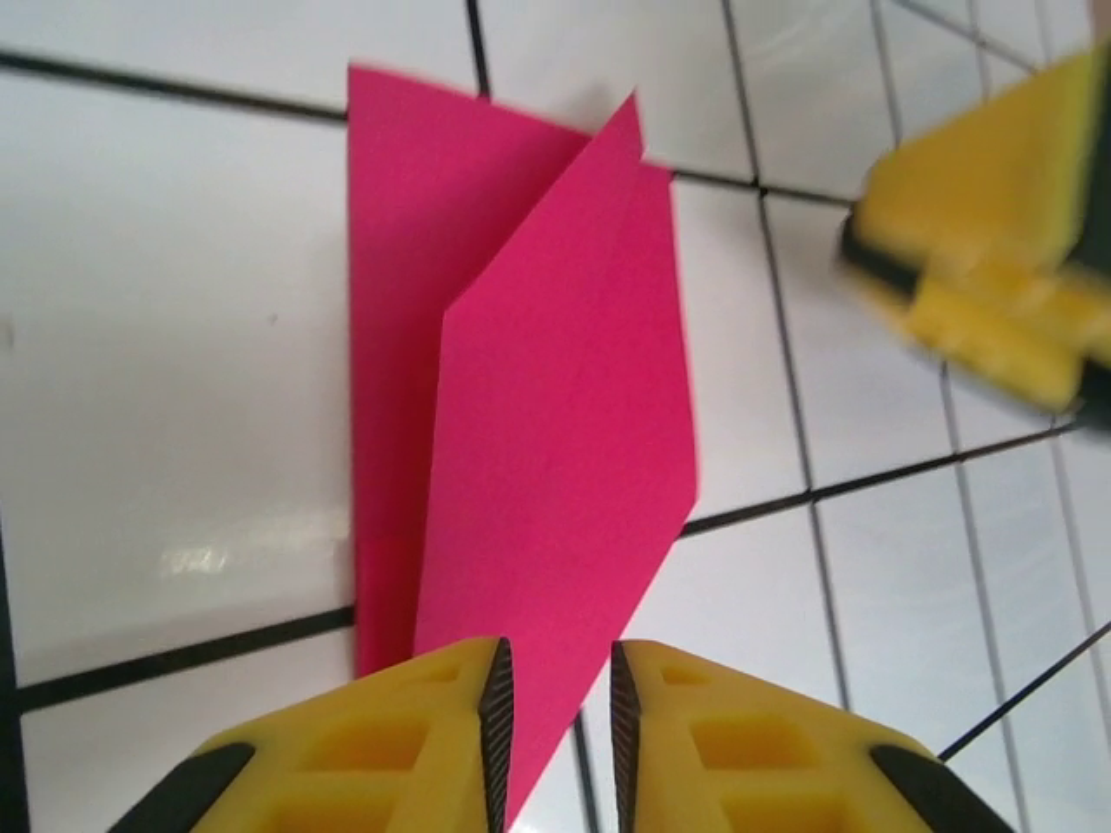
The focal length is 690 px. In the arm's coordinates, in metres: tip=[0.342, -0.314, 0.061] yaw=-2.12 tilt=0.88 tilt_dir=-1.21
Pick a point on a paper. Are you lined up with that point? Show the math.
Paper: pixel (523, 443)
Where the gripper would land if it went straight down: (405, 634)
Error right in the picture ≈ 0.025 m
Error up in the picture ≈ 0.040 m
Picture right, in the arm's axes = (cos(yaw), sin(yaw)) = (cos(-2.12), sin(-2.12)) = (-0.522, -0.853)
Picture up, in the arm's axes = (-sin(yaw), cos(yaw)) = (0.853, -0.522)
Move = error right × picture right + error up × picture up = 0.025 × (-0.522, -0.853) + 0.040 × (0.853, -0.522) = (0.021, -0.042) m
New position = tip + move = (0.342, -0.314) + (0.021, -0.042) = (0.363, -0.356) m
Length of the move = √(0.021² + (-0.042)²) = 0.047 m
Lined up (within 0.02 m)? 0.047 ≥ 0.02, so no
